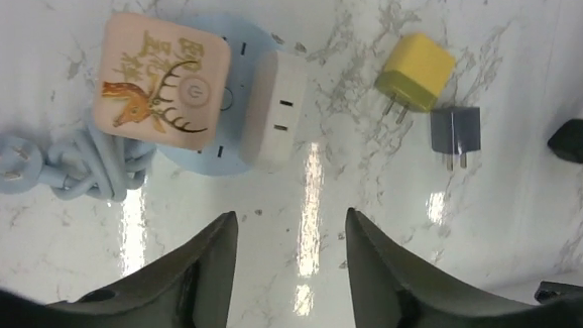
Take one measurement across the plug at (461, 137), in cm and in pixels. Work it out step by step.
Actual span ≈ 3.5 cm
Opposite edges: (432, 139), (480, 137)
Span in the image = √((480 − 432)² + (139 − 137)²) = 48 px
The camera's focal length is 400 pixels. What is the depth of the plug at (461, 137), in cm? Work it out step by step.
Distance = focal length × actual span / span in the image = 400 × 3.5 / 48 = 29.2 cm
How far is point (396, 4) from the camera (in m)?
0.294
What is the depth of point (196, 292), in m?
0.089
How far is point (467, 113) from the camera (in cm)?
29.3
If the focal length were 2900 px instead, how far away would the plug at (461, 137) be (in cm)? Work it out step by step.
Distance = focal length × actual span / span in the image = 2900 × 3.5 / 48 = 211.5 cm
